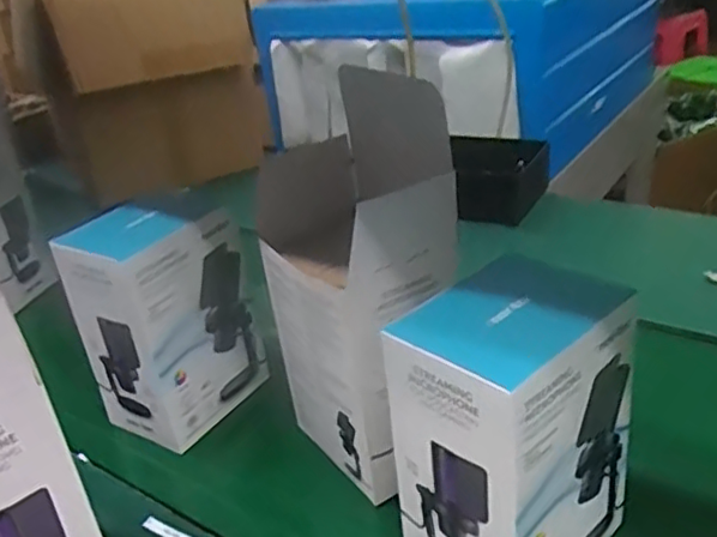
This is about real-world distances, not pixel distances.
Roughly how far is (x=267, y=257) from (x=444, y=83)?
103.0 centimetres

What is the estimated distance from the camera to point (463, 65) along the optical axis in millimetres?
1559

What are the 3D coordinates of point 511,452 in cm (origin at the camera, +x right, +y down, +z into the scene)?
(9.7, 11.7, 45.2)

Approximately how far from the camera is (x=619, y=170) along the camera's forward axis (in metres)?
2.247

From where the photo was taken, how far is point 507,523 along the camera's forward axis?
481 mm

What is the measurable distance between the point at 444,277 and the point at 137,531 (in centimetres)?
37.4

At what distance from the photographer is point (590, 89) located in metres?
1.800

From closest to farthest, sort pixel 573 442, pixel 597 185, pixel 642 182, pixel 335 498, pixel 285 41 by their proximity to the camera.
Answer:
pixel 573 442 < pixel 335 498 < pixel 285 41 < pixel 597 185 < pixel 642 182

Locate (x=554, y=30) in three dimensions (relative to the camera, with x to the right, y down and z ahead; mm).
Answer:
(428, -520, 1552)

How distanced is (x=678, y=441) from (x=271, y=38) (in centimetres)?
152.9

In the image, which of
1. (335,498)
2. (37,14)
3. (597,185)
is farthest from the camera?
(597,185)

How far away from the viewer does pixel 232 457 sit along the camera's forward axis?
0.805 metres

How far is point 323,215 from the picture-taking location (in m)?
0.698

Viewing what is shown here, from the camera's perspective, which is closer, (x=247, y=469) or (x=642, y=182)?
(x=247, y=469)

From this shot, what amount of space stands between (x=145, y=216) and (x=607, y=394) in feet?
1.611

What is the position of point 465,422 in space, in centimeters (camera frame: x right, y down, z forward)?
(7.0, 10.1, 46.6)

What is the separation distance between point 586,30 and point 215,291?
1283mm

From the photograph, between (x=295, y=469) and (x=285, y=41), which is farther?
(x=285, y=41)

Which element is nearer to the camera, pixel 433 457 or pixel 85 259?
pixel 433 457

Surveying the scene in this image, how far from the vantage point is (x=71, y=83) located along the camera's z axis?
128.1 cm

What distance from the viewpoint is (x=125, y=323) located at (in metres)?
0.709

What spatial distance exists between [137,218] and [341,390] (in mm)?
292

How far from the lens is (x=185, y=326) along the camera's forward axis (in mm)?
737
